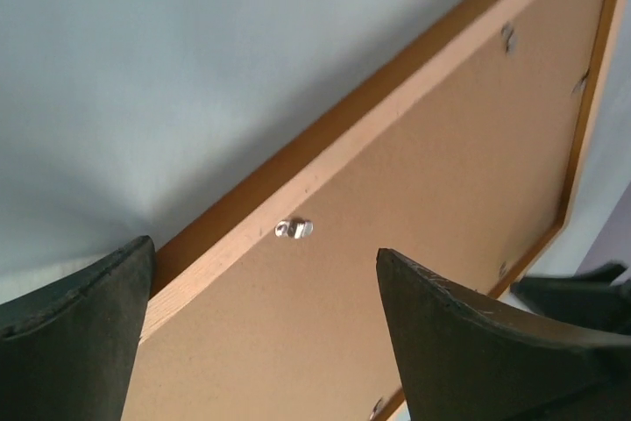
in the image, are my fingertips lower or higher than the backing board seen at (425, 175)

Lower

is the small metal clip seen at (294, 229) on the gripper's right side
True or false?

True

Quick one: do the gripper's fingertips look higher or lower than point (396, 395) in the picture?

Higher

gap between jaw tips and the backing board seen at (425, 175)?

13.1 centimetres

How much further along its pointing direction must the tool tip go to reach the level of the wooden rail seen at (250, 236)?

1.0 centimetres

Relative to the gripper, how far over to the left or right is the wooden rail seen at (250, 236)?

Left by 0.8 centimetres

